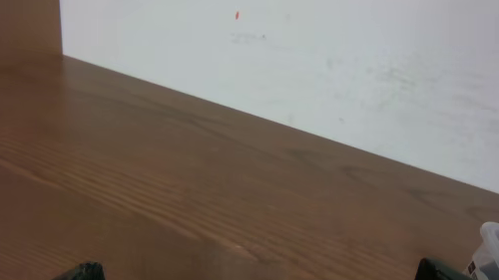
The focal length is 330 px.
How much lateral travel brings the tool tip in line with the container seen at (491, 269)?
19.8 centimetres to the right.
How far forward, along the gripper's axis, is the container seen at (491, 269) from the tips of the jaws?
Around 12.9 centimetres.
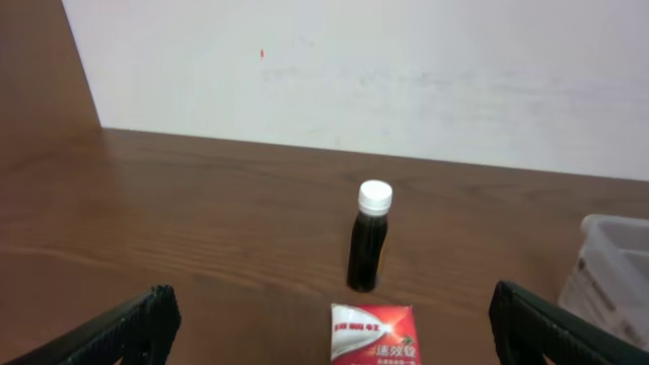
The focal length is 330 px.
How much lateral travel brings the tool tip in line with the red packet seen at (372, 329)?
3.7 centimetres to the right.
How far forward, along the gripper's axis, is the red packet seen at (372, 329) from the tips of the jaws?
Around 11.2 centimetres.
